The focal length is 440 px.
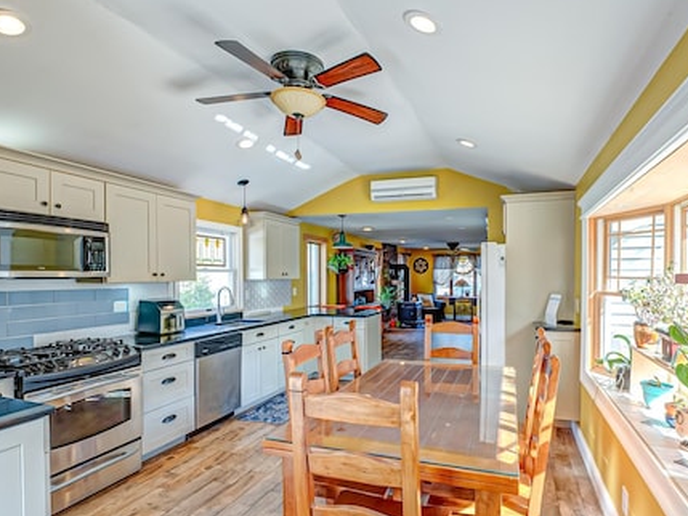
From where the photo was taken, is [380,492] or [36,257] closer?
[380,492]

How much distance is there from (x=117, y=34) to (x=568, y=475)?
4.07 metres

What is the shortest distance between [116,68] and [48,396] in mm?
2031

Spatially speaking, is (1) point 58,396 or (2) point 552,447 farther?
(2) point 552,447

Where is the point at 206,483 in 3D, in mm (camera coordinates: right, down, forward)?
(-958, 1591, 3059)

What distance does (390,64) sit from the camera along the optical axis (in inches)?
108

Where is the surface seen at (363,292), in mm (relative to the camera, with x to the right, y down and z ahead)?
(497, 849, 10383)

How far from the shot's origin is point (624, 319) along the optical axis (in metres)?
2.98

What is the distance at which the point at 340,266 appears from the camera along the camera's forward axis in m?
7.78

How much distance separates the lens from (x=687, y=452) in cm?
163

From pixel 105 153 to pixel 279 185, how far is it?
206 centimetres

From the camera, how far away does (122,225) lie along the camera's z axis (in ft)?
12.3

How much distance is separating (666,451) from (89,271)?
3.71 metres

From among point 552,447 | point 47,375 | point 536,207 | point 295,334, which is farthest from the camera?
point 295,334

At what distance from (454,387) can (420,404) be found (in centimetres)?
41

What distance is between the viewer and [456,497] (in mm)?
1845

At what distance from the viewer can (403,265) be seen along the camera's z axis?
45.7ft

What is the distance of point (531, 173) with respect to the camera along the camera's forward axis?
410cm

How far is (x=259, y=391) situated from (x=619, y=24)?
4448mm

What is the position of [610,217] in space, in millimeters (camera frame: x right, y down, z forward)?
(2033, -307, 3190)

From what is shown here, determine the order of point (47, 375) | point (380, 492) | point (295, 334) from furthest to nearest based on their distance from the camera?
1. point (295, 334)
2. point (47, 375)
3. point (380, 492)

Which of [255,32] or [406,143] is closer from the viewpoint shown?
[255,32]

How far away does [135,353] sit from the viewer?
10.8ft
